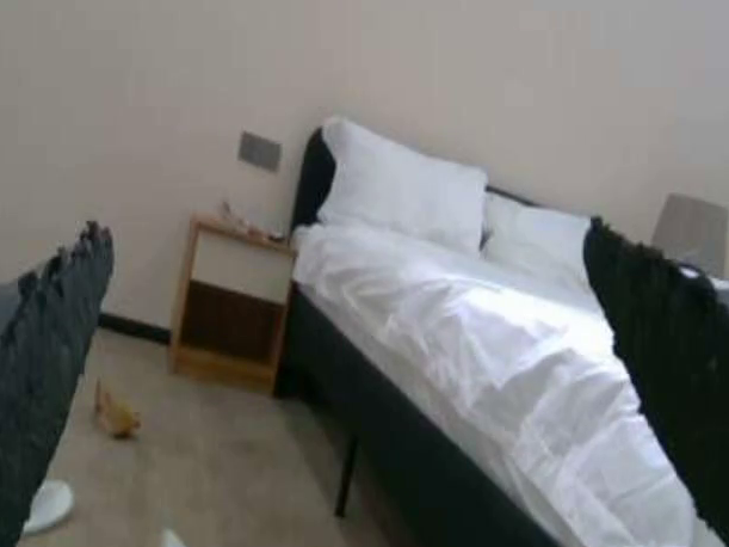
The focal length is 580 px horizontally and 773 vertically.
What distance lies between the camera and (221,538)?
1291 mm

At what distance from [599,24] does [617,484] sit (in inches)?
98.53

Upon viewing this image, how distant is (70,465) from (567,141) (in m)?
2.445

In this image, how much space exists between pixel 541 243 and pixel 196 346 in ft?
5.098

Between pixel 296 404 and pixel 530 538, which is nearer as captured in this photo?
pixel 530 538

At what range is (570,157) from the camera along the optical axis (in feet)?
9.616

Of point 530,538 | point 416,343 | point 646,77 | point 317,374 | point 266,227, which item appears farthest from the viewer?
point 646,77

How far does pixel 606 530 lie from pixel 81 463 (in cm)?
115.4

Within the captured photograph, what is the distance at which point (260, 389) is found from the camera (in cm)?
223.3

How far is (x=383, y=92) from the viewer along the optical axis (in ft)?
8.484

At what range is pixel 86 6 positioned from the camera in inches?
84.51

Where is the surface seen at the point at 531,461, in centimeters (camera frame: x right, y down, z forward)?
(24.3, 20.7, 89.2)

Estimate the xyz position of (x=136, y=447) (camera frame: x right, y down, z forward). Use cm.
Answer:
(-61.4, 35.1, 152.0)

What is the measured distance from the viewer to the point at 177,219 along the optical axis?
235.5cm

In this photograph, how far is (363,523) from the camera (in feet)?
5.155

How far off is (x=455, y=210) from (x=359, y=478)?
100.6 cm

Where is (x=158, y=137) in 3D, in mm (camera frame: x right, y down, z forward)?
(-844, -416, 2295)

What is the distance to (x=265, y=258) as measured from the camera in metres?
2.170

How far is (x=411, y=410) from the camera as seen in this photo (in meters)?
1.369

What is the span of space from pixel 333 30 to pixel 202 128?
2.110 feet

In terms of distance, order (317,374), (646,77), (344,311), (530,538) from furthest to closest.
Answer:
(646,77)
(317,374)
(344,311)
(530,538)

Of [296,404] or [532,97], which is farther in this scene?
[532,97]

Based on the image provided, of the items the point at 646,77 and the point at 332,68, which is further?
the point at 646,77
